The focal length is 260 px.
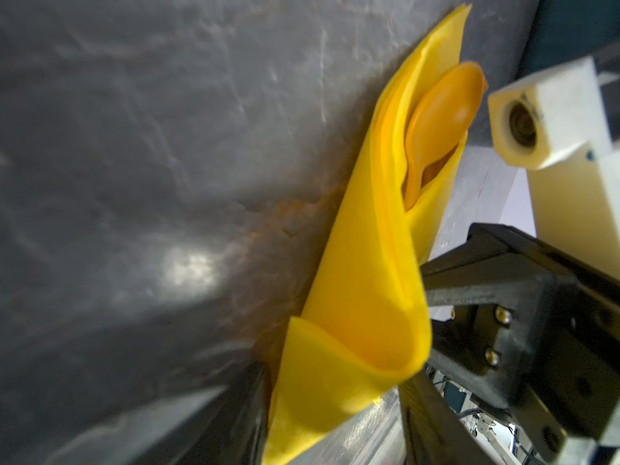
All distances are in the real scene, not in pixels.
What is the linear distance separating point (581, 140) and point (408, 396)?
0.335 feet

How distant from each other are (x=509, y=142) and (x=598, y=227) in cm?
4.6

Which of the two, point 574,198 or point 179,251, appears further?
point 574,198

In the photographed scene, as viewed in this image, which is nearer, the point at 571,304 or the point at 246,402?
the point at 246,402

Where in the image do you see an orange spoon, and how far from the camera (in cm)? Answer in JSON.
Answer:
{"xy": [444, 109], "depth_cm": 11.0}

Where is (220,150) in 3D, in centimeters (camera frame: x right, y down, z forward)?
(-2.0, -1.8, 6.2)

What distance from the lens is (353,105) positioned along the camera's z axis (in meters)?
0.089

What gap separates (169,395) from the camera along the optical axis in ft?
0.245

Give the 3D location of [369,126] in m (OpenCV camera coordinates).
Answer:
(0.023, -0.038, 0.098)

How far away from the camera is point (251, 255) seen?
0.079 meters

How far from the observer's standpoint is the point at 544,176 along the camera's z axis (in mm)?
113

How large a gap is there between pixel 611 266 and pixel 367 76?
11.9 cm

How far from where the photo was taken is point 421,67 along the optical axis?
0.337 ft

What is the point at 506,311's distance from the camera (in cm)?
10.5

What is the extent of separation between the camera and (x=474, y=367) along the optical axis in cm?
12.0

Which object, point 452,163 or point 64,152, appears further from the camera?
point 452,163

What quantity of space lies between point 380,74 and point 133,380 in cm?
11.3

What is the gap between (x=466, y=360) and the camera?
123 mm
